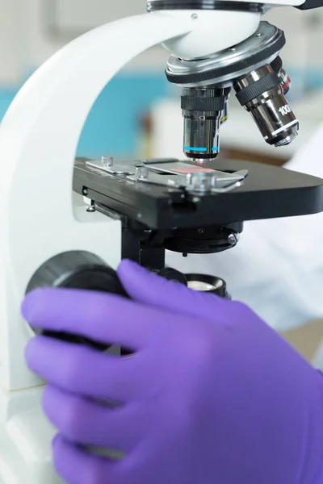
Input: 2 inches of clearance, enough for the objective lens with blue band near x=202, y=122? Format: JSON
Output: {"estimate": true}
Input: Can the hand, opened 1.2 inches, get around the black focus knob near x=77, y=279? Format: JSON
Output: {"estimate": false}
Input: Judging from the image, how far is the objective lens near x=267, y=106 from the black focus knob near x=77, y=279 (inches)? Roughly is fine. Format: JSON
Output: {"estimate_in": 6}
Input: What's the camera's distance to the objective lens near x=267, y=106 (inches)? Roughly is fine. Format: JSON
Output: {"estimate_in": 18}
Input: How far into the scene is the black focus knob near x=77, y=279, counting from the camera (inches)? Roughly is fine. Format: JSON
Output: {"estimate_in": 16}
